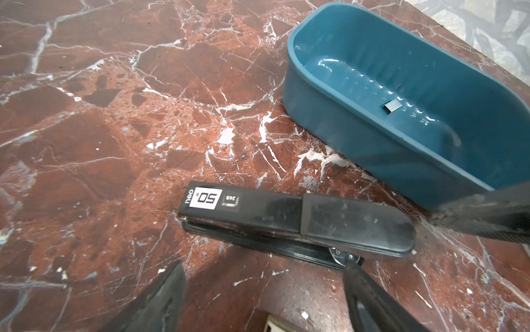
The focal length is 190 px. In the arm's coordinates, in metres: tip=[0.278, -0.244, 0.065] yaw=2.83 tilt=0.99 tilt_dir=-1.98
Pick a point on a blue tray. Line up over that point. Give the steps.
Blue tray: pixel (448, 149)
Spot straight below the gripper: (251, 275)
Offset right in the image ≈ 0.241 m
Offset up in the image ≈ 0.125 m
Image right, in the arm's axes = (cos(yaw), sin(yaw)) = (cos(2.83), sin(2.83)) = (-0.952, 0.307)
Image up, in the arm's axes = (-sin(yaw), cos(yaw)) = (-0.307, -0.952)
Move = offset right × image right + offset up × image up = 0.241 × (-0.952, 0.307) + 0.125 × (-0.307, -0.952) = (-0.268, -0.045) m
New position = tip + move = (0.278, -0.244) + (-0.268, -0.045) = (0.010, -0.289) m
Length of the move = √((-0.268)² + (-0.045)²) = 0.272 m
Lined up already (within 0.02 m)? 0.272 ≥ 0.02, so no
